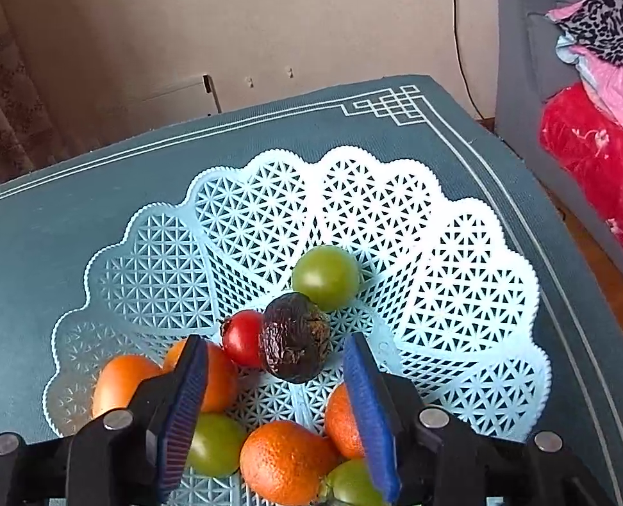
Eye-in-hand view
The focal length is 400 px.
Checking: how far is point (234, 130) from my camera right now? 37.7 centimetres.
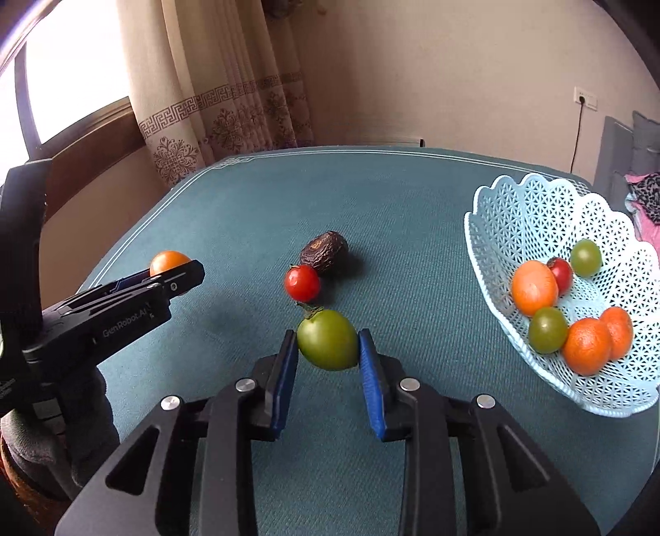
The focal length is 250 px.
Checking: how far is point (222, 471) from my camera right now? 4.1 centimetres.
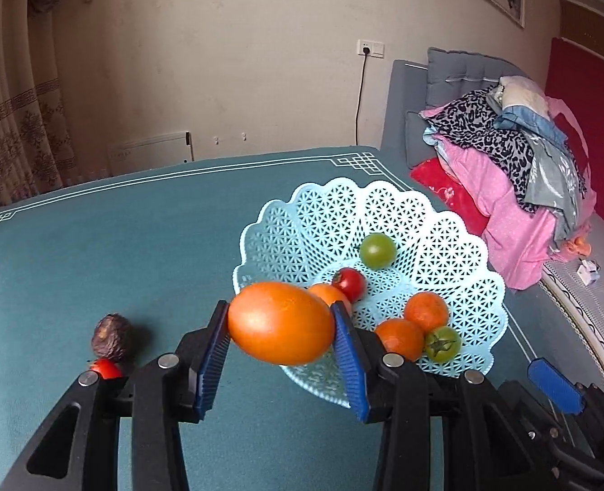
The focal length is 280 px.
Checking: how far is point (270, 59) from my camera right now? 108.3 centimetres.
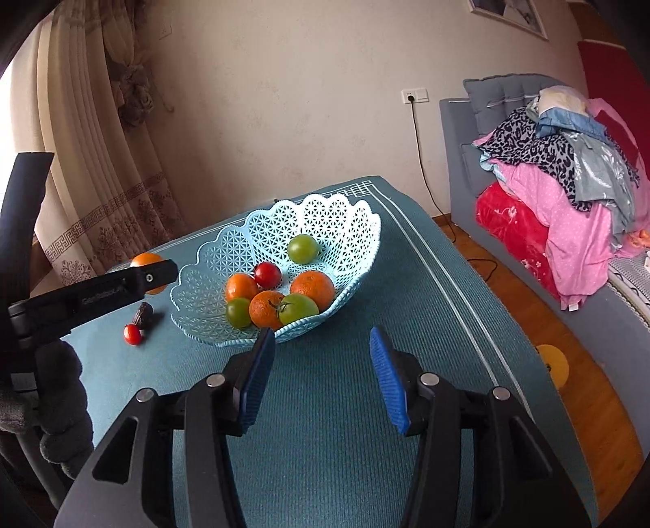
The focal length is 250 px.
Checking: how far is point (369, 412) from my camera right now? 13.9 centimetres.
